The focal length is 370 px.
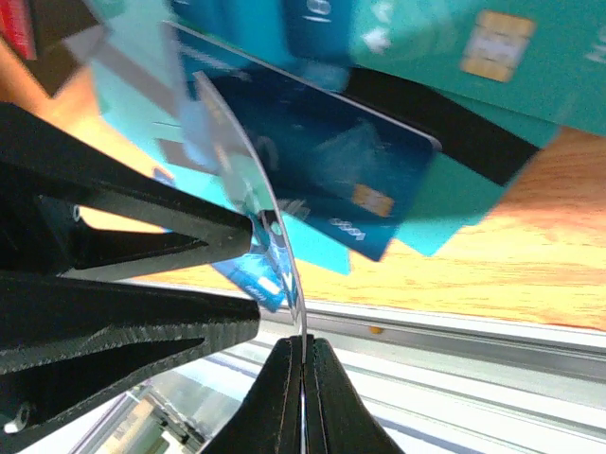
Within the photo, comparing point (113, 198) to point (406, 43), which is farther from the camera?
point (113, 198)

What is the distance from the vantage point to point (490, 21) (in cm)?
6.4

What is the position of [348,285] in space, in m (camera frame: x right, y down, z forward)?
(0.019, 0.024, 0.147)

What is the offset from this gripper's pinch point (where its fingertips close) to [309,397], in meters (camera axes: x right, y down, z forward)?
(0.001, -0.002, -0.027)

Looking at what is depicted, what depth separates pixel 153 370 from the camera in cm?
10.6

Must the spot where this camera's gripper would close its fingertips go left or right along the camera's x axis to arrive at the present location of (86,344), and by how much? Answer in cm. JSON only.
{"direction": "left", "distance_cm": 4.6}

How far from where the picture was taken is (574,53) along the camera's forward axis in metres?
0.061

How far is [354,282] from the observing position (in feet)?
0.472

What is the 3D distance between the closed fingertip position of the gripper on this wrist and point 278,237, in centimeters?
3.2

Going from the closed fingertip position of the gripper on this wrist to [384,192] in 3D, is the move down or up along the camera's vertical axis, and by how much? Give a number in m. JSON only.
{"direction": "up", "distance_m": 0.043}

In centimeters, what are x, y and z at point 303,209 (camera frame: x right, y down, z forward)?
(0.1, -0.5, 13.0)

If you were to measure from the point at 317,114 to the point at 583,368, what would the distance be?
0.110m

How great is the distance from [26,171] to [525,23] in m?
0.111

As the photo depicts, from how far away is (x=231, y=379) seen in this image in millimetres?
344

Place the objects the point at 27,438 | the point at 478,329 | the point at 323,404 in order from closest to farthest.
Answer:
the point at 323,404
the point at 27,438
the point at 478,329

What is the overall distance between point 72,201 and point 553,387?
0.161m

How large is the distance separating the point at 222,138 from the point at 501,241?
88 millimetres

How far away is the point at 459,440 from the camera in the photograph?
18.0 centimetres

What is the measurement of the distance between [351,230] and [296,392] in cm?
6.6

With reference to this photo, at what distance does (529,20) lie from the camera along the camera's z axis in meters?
0.061

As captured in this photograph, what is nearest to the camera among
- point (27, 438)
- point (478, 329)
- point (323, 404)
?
point (323, 404)

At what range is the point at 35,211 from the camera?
0.349ft

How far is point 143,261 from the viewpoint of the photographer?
0.129 m

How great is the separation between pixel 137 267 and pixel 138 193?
0.127 feet

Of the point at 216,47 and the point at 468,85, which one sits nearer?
the point at 468,85

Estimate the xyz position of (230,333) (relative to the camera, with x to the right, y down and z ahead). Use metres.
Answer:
(-0.019, 0.030, 0.104)
